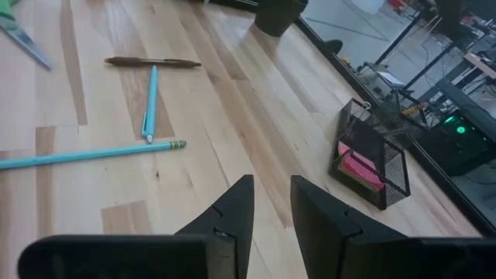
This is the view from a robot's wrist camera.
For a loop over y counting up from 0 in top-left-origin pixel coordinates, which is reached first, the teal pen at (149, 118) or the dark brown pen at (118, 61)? the dark brown pen
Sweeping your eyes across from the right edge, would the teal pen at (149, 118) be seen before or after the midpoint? after
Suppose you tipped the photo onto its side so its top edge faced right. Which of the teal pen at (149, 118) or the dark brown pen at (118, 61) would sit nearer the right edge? the dark brown pen
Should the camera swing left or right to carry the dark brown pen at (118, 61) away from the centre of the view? right
